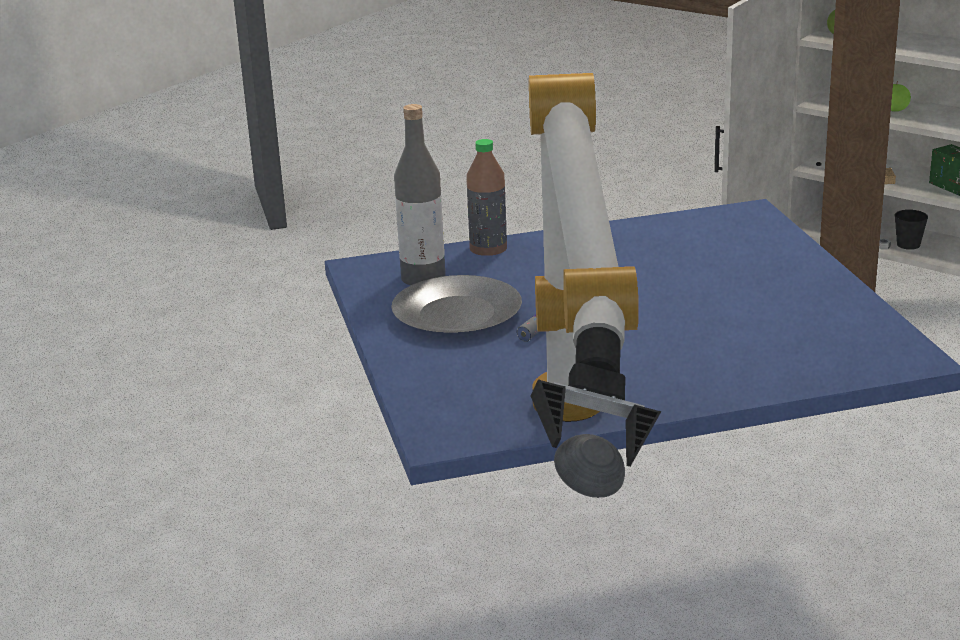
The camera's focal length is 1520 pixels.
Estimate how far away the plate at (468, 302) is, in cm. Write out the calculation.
Physical span ~ 20.8 cm
Opposite edges: (391, 307), (521, 299)
Apparent span = sqrt((521 - 391)**2 + (307 - 299)**2) = 130 px
Depth = focal length * physical span / apparent span = 1520 * 20.8 / 130 = 243.2 cm
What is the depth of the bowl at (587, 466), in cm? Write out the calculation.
Physical span ~ 7.5 cm
Opposite edges: (555, 466), (624, 466)
Apparent span = 624 - 555 = 69 px
Depth = focal length * physical span / apparent span = 1520 * 7.5 / 69 = 165.2 cm
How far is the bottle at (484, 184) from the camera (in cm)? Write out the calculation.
Physical span ~ 20.5 cm
Opposite edges: (483, 139), (488, 255)
Apparent span = sqrt((488 - 483)**2 + (255 - 139)**2) = 116 px
Depth = focal length * physical span / apparent span = 1520 * 20.5 / 116 = 268.6 cm
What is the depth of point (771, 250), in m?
2.609
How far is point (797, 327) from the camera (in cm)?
234.8
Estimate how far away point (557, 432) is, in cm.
164.7
